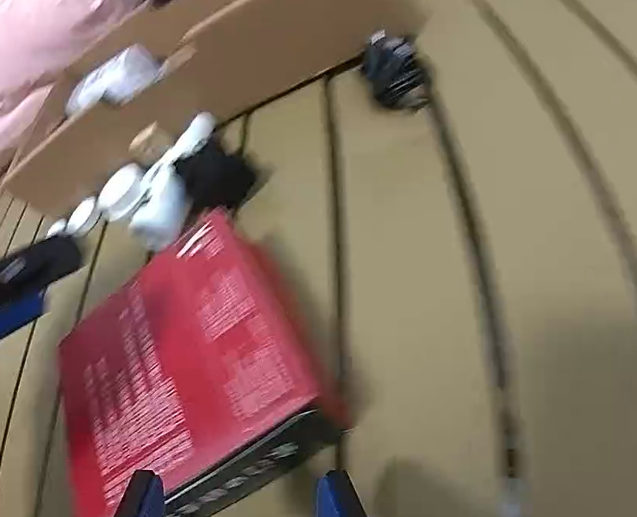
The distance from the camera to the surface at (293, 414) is 13.1 centimetres.
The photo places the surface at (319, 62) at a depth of 27.6 centimetres.
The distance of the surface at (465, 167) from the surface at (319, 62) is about 12.6 centimetres.
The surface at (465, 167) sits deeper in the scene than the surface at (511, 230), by 2.7 centimetres.
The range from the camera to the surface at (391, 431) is 14.8 centimetres.
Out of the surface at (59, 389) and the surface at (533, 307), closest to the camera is the surface at (533, 307).
